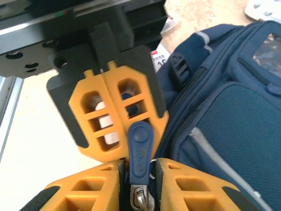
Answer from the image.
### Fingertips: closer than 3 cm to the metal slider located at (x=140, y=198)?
yes

